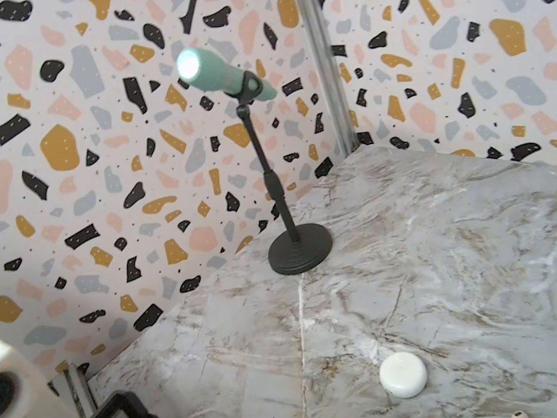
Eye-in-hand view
Give me the depth of point (189, 117). I need it in cm. Answer in JSON. -> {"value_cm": 76.6}
For this image, determine the depth of point (300, 316). I need it in cm. Answer in JSON. -> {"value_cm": 58.4}
Depth estimate for point (503, 394), please. I need it in cm. Answer in JSON. -> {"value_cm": 39.5}
Not the pixel distance, the real one: how far is point (189, 117) from point (452, 98) in cm? Answer in JSON. -> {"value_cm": 47.7}
Tell me how far into the scene point (452, 98) sits, measured from the camera. I need it in cm. Answer in JSON. -> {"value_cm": 74.4}
Depth to point (535, 123), please. I need it in cm. Answer in JSON. -> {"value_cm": 66.0}
point (242, 218) or point (100, 199) nearer to camera
Answer in JSON. -> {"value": "point (100, 199)"}
how far is it point (535, 123) to point (300, 316)
I need it in cm. Answer in JSON. -> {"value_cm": 46.8}
